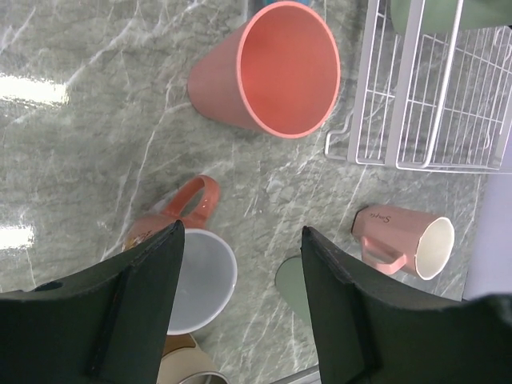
How far is the salmon cup laterally from where the fingertips are?
Right by 0.023 m
Question for the scene: gripper goes 0.3 m ahead in its facing direction — is the salmon cup still beyond it? True or false?
False
